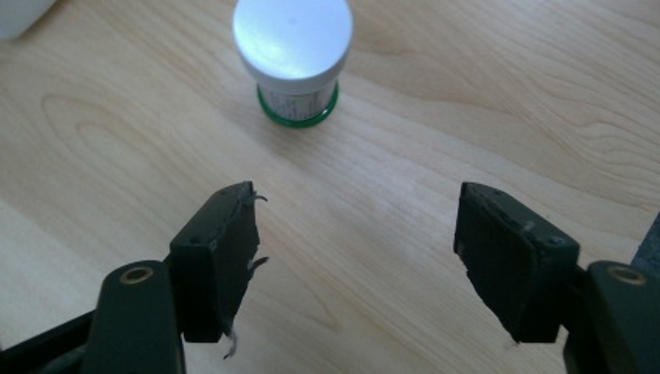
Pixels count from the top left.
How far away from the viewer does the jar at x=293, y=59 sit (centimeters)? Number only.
11.1

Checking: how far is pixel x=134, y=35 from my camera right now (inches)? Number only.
6.5

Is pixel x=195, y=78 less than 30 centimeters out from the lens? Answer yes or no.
yes

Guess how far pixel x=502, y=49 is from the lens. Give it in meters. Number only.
0.173

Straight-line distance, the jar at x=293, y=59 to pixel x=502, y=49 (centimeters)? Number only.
12.2

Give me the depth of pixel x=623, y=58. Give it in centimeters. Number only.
17.6

